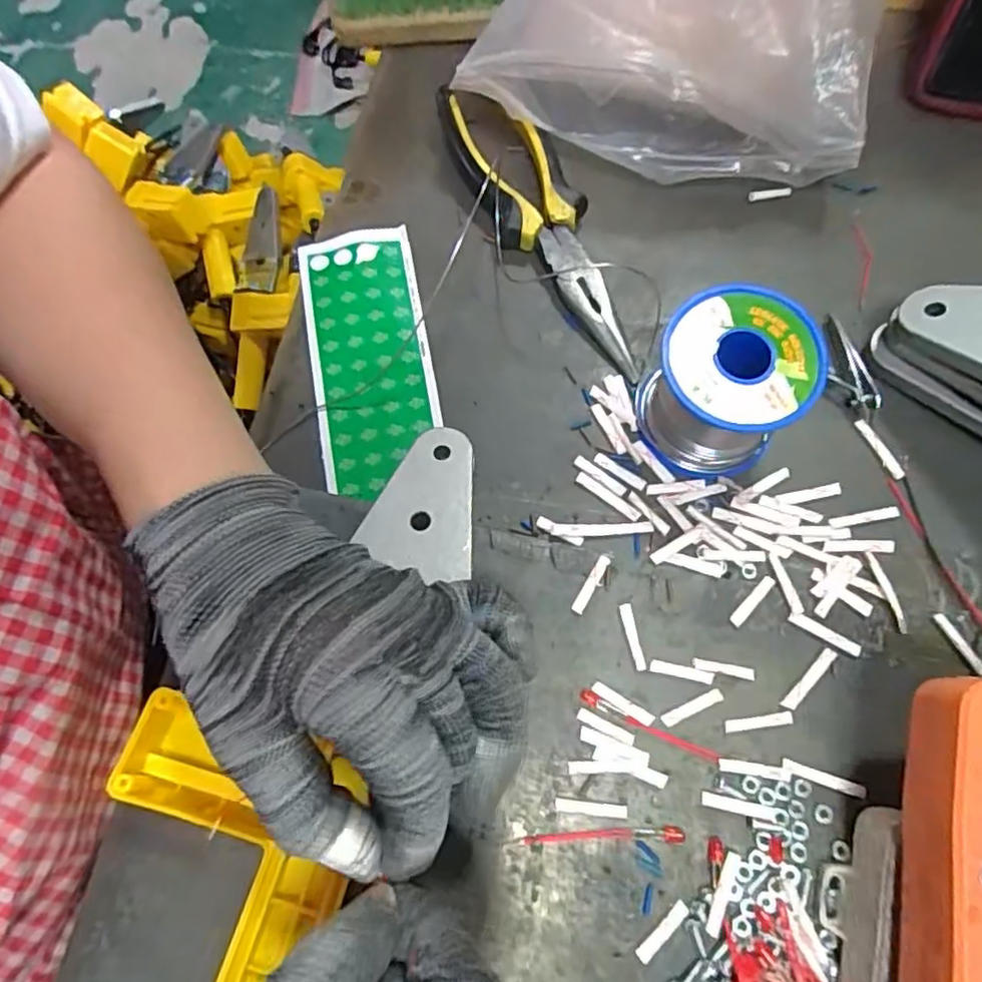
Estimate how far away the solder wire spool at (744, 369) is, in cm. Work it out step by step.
Edge pixels: (638, 387), (826, 387)
Actual span across the view ~ 8.5 cm
Span in the image = 826 - 638 = 188 px
Focal length ~ 660 px
Depth = focal length * actual span / span in the image = 660 * 8.5 / 188 = 29.8 cm
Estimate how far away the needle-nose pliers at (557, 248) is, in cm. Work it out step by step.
Edge pixels: (484, 96), (631, 383)
Actual span across the view ~ 17.0 cm
Span in the image = sqrt((631 - 484)**2 + (383 - 96)**2) = 322 px
Depth = focal length * actual span / span in the image = 660 * 17.0 / 322 = 34.8 cm
